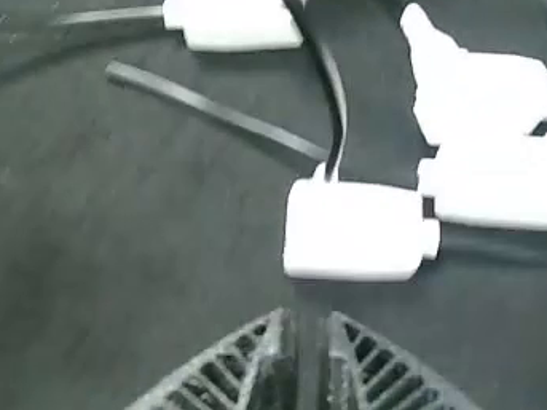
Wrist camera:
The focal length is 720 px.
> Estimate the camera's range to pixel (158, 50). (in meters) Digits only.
0.302
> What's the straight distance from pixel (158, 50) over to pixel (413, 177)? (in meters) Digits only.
0.115
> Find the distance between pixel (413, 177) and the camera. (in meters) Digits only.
0.279
